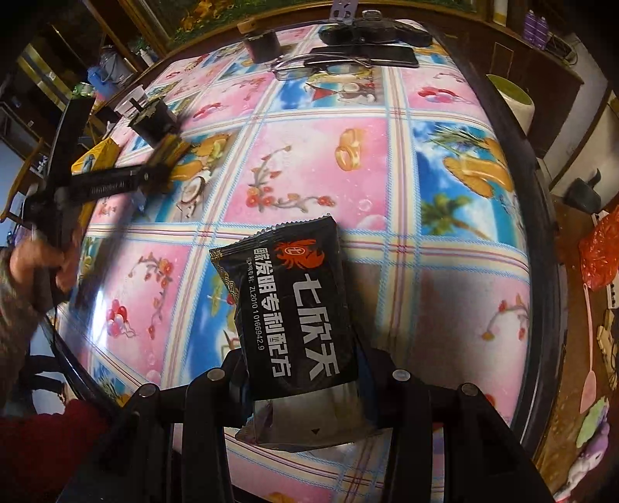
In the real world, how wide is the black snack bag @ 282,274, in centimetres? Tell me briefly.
It's about 5.1cm across.
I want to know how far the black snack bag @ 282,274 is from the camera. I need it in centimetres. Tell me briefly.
That's 10.8cm.
